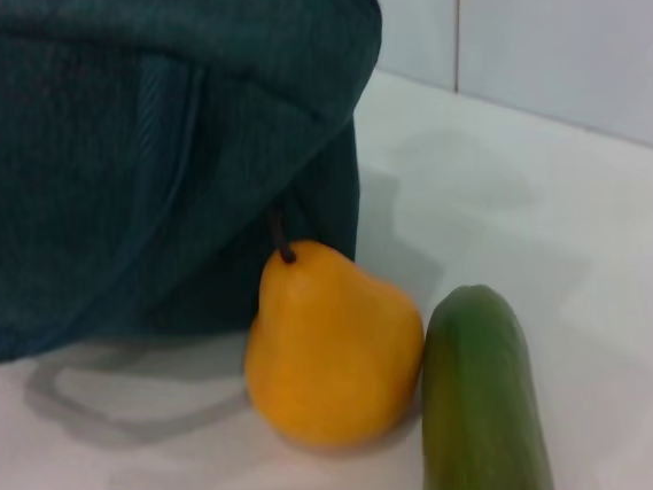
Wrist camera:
Q: Between the pear located at [334, 351] and the point at [169, 140], what's closest to the camera?
A: the point at [169, 140]
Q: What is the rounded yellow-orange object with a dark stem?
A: A pear
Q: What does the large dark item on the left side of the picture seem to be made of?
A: It appears to be made of woven fabric, similar to denim.
Q: If I'm looking through this camera, how far away is the point at [572, 362]?
A: 28.9 cm
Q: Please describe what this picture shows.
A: A yellow-orange pear and a green cucumber-like vegetable rest on a white surface beside a dark teal fabric item, with a pale tiled wall behind them.
